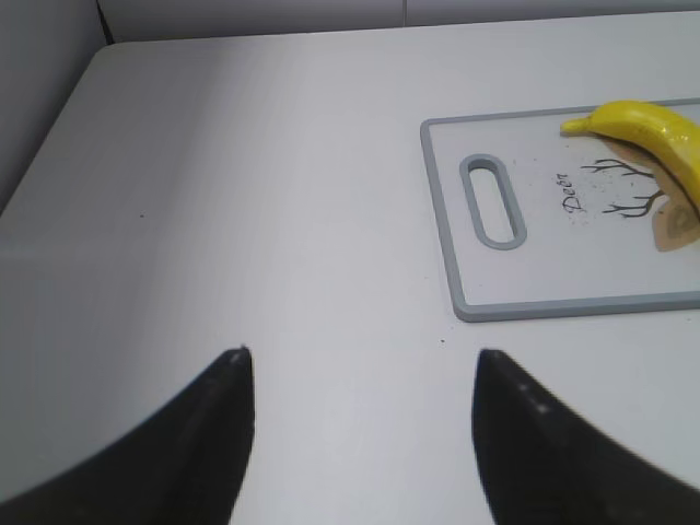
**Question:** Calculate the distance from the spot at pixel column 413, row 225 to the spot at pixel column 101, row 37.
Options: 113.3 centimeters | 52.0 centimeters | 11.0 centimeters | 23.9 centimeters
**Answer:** 52.0 centimeters

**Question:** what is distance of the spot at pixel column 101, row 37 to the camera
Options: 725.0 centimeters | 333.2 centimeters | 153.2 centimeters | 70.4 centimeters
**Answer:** 70.4 centimeters

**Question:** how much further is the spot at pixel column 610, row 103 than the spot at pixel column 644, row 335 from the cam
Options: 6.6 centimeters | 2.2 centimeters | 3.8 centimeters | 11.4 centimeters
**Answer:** 11.4 centimeters

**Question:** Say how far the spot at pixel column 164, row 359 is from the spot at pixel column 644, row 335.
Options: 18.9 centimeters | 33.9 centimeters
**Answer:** 33.9 centimeters

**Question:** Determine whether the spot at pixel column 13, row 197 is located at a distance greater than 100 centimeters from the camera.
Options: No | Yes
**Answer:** No

